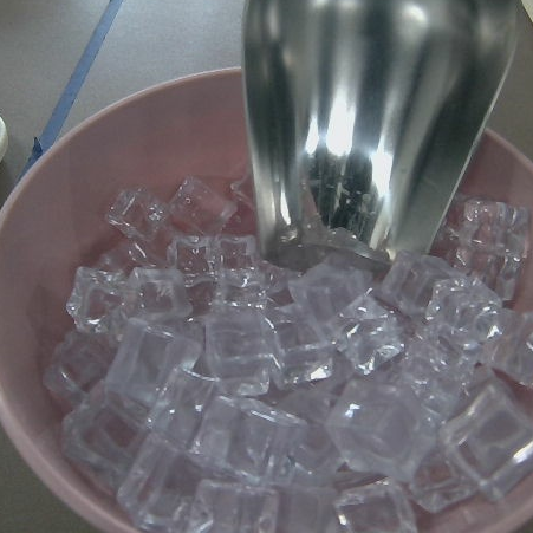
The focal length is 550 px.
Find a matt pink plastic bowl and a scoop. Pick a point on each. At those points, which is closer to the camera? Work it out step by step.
Matt pink plastic bowl: pixel (177, 130), depth ≈ 26.3 cm
Scoop: pixel (376, 65), depth ≈ 21.1 cm
Comparison: 21.1 < 26.3
Closer to the camera: scoop
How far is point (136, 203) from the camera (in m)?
0.25
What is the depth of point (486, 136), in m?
0.23
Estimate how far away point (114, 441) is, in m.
0.18
